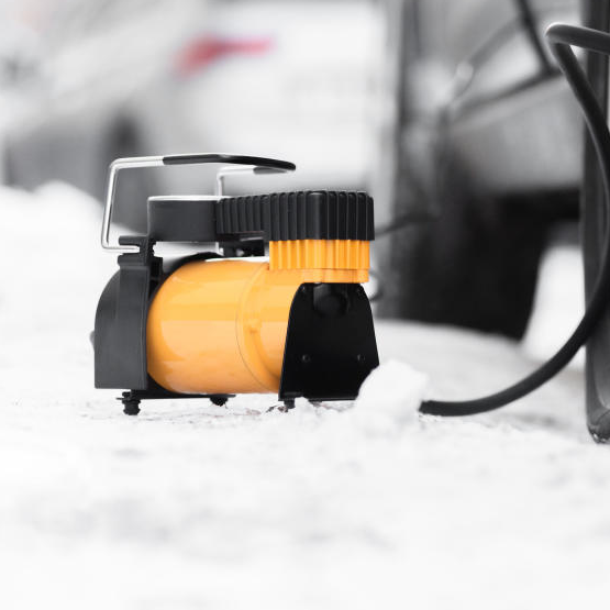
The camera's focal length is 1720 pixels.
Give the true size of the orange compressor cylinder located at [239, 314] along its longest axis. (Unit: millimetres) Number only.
158
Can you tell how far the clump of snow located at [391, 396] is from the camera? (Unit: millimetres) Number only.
1015
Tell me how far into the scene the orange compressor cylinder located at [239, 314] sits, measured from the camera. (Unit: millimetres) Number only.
1058
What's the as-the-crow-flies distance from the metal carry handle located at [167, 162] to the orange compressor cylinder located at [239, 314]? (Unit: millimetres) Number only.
138
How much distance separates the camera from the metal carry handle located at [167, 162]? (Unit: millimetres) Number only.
1135
